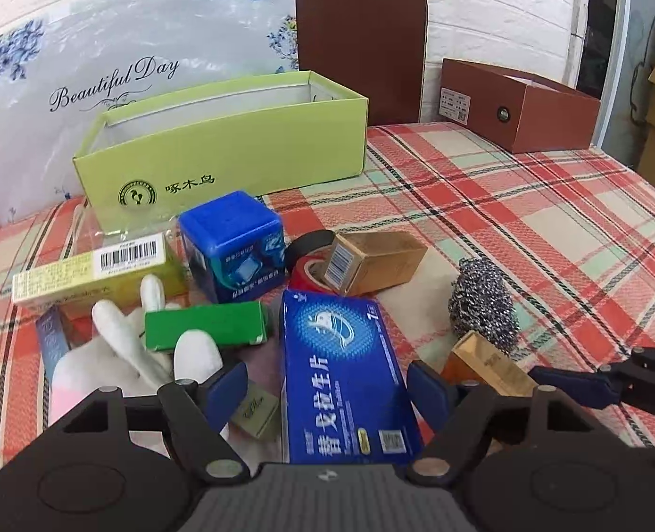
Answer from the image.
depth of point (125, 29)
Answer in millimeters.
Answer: About 287 mm.
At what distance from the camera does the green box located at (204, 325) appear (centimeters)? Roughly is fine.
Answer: About 16 cm.
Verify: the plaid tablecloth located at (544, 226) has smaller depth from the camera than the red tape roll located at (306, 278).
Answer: No.
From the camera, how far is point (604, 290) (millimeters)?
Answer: About 250 mm.
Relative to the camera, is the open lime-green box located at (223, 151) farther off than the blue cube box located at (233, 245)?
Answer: Yes.
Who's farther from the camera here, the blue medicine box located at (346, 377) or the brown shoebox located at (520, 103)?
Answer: The brown shoebox.
